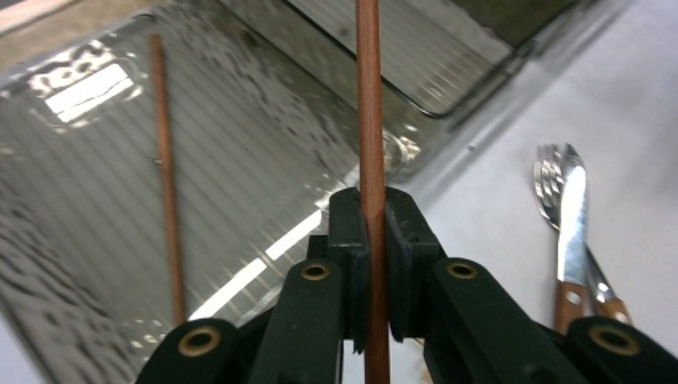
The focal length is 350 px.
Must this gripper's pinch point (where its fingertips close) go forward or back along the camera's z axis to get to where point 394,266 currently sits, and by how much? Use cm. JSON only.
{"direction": "back", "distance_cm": 3.1}

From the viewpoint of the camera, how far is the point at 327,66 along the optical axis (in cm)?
27.5

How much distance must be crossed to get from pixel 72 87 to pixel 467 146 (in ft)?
0.954

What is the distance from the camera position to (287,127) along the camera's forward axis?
9.58 inches

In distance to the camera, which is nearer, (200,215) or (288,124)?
(200,215)

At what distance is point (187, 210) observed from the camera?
0.215 metres

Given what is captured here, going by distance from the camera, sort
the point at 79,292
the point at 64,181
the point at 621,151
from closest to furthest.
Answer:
1. the point at 79,292
2. the point at 64,181
3. the point at 621,151

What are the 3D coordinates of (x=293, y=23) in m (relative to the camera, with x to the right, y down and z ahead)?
(-0.039, -0.143, 0.293)

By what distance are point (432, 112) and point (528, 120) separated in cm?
7.8

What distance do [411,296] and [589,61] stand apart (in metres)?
0.338

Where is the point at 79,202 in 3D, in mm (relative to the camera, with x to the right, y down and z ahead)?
(-160, 6, 212)

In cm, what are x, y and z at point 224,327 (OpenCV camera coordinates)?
(-2.0, 2.3, 5.9)

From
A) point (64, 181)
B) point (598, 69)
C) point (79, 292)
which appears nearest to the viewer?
point (79, 292)

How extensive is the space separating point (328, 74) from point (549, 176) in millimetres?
180

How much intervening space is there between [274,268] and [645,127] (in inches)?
12.21

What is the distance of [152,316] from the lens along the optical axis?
0.187m

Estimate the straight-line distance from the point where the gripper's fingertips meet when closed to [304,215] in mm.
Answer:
112

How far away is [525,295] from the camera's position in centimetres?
21.1

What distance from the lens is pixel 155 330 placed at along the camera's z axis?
0.606ft

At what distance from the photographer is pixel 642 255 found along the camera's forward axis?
22.8cm

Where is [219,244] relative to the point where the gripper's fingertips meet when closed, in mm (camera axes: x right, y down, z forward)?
(-81, 23, 94)

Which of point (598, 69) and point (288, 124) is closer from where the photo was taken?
point (288, 124)

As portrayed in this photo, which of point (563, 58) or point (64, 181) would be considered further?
point (563, 58)

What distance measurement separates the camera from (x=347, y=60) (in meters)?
0.280

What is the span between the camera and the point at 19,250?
0.161 meters

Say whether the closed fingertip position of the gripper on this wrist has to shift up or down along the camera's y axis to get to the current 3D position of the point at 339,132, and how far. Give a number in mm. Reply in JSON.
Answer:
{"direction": "up", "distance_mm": 51}

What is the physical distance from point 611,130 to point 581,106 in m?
0.029
